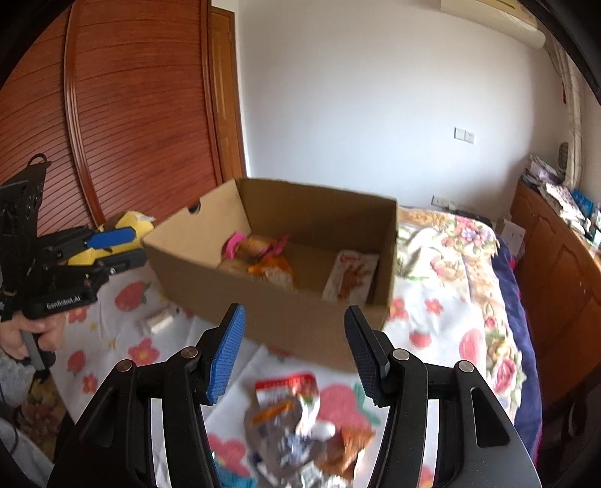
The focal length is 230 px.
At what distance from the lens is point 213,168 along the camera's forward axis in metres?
1.126

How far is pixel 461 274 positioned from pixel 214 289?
860 millimetres

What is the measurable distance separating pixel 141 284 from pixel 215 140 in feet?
3.094

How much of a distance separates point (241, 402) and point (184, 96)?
1.131 metres

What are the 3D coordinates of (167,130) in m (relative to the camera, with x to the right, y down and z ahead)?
(-0.542, -0.507, 0.788)

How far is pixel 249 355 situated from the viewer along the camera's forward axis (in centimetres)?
26.1

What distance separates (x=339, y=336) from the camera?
0.651 feet

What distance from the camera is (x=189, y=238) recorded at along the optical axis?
0.339 meters

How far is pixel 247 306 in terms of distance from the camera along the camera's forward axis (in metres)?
0.225

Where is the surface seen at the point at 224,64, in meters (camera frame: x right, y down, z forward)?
(-0.601, -1.586, 1.458)

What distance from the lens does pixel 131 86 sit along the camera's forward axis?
542 mm

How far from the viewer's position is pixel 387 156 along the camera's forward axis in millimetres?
1642

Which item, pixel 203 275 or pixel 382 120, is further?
pixel 382 120

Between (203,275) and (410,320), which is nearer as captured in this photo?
(203,275)

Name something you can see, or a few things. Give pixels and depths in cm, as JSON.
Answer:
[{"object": "wooden slatted wardrobe", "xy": [124, 112], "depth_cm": 57.0}]

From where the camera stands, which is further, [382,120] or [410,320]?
[382,120]

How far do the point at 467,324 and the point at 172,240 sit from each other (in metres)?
0.464

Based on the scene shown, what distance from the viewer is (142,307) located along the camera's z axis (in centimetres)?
31.6
